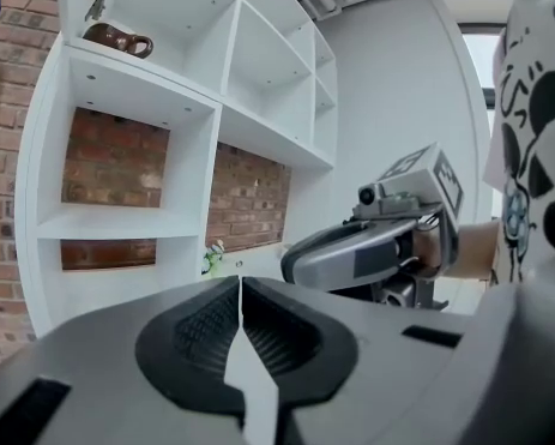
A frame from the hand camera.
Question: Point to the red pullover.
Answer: not in the image

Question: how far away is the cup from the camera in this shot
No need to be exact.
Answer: 13 cm

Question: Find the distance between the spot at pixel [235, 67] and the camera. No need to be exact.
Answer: 53 cm

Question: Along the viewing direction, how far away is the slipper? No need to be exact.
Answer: can't see any slipper

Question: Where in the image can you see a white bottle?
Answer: no white bottle visible

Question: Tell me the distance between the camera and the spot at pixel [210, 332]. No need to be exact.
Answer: 8 cm

